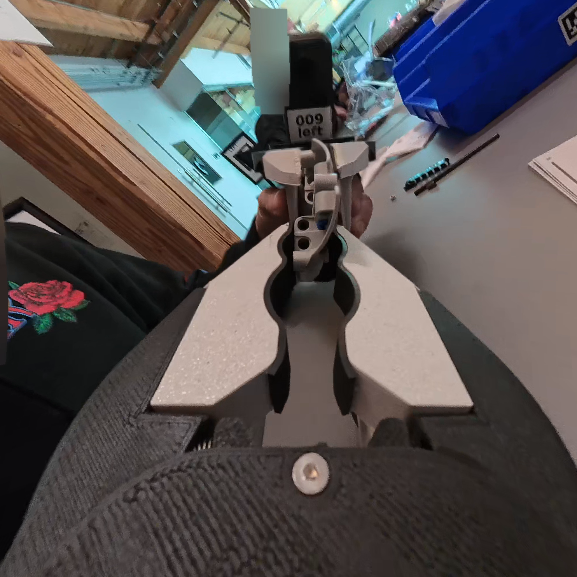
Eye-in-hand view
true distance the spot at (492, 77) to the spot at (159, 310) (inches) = 18.2
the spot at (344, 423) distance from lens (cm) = 19.7
